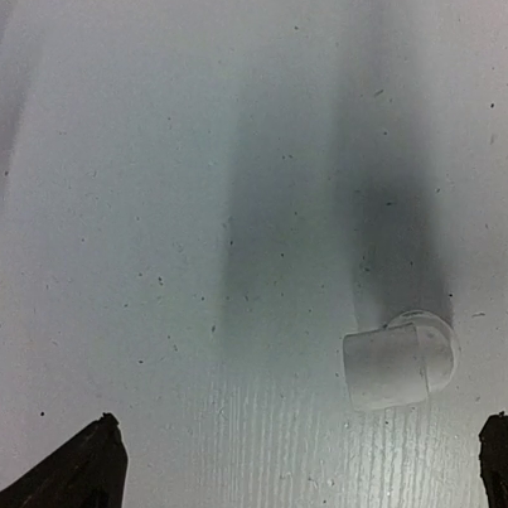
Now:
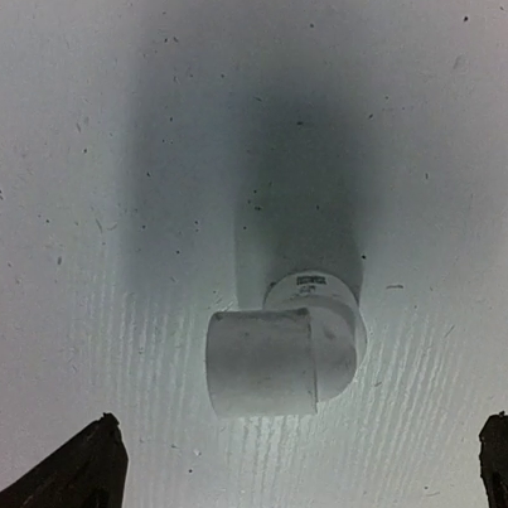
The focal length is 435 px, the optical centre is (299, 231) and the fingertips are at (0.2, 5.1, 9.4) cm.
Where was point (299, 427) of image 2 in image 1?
[417, 446]
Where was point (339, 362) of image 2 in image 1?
[440, 350]
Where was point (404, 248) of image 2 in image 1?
[479, 284]
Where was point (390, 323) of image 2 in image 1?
[479, 344]
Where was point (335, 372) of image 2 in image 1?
[439, 357]
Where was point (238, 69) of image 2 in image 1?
[339, 172]
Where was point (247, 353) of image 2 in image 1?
[373, 352]
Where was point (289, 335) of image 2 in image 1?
[401, 336]
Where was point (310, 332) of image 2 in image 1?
[416, 333]
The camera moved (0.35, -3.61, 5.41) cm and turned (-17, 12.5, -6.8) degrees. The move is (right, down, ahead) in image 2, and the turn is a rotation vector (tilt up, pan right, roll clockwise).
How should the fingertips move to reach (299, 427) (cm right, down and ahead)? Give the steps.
In image 1: (417, 446)
Lens distortion: too large to triangulate
Estimated depth ≈ 18.0 cm
Right of the camera ≈ 0.0 cm
Down from the camera ≈ 8.7 cm
Offset = (right, down, depth) - fingertips = (0.0, 8.7, 18.0) - (0.2, 5.1, 9.4) = (-0.2, 3.6, 8.6) cm
Between the fingers? no
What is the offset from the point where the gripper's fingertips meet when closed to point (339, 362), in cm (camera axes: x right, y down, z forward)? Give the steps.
In image 1: (440, 350)
Lens distortion: noticeable, but triangulation still works here
Corrected for the turn = (440, 350) rotated by (17, -12.5, 6.8) degrees = (331, 225)
Shift in y = 225 - 362 = -137 px
Pixels from centre = 225 - 231 = -6 px
Depth = (focal length × move down - pixels from centre × move ahead) / shift = (435 × (-3.61) - (-6) × 5.41) / (-137) = (-1570.35 - (-32.46)) / (-137) = -1537.89 / (-137) = 11.2 cm
Right of the camera = (x - centre x) × depth / focal length = (339 - 299) × 11.2 / 435 = 1.0 cm
Down from the camera = (y - centre y) × depth / focal length = (362 - 231) × 11.2 / 435 = 3.4 cm
Offset = (right, down, depth) - fingertips = (1.0, 3.4, 11.2) - (0.2, 5.1, 9.4) = (0.8, -1.7, 1.8) cm
Between the fingers? no
